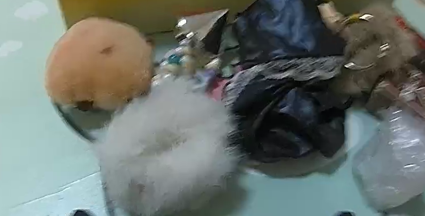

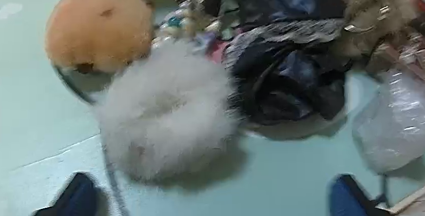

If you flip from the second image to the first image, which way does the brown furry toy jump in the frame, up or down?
down
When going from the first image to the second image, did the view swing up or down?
down
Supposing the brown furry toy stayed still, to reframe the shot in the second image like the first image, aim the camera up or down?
up
